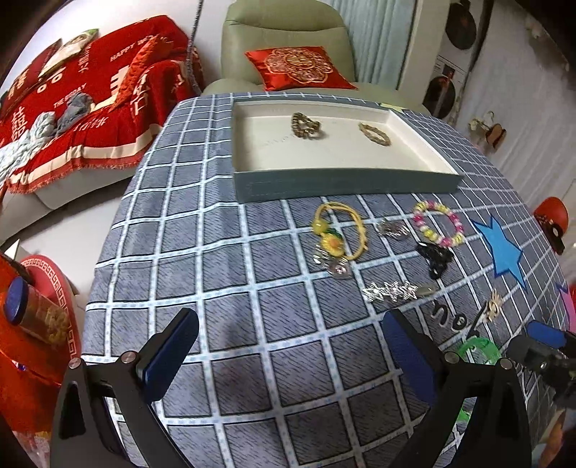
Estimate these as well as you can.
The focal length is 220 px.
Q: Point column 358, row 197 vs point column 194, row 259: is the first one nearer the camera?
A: no
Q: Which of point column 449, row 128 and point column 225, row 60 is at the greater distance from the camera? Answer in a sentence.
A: Between point column 449, row 128 and point column 225, row 60, the one lying at greater depth is point column 225, row 60.
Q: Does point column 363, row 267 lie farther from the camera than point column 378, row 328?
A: yes
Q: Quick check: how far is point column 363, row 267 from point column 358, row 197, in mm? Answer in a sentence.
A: The estimated distance from point column 358, row 197 to point column 363, row 267 is 82 mm.
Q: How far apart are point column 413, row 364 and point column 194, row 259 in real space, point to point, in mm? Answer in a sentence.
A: The estimated distance from point column 194, row 259 to point column 413, row 364 is 158 mm.
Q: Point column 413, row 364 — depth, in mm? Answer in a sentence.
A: Point column 413, row 364 has a depth from the camera of 71 mm.
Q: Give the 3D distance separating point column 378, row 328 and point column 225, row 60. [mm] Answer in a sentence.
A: From point column 378, row 328 to point column 225, row 60 it is 1299 mm.
